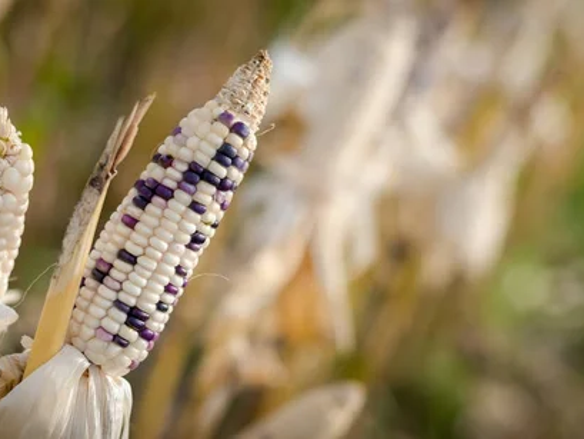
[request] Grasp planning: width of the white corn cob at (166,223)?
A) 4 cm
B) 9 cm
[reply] A) 4 cm
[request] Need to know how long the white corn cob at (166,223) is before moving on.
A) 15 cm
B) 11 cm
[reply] A) 15 cm
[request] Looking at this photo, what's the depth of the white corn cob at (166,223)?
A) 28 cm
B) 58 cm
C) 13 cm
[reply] B) 58 cm
